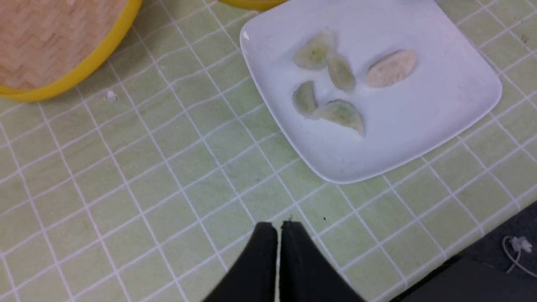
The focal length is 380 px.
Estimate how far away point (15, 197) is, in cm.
41.6
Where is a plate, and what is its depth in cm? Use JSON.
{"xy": [418, 111], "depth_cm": 42.5}
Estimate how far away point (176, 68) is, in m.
0.460
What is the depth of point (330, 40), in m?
0.440
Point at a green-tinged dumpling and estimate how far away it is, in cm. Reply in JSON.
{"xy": [338, 112], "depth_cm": 41.2}
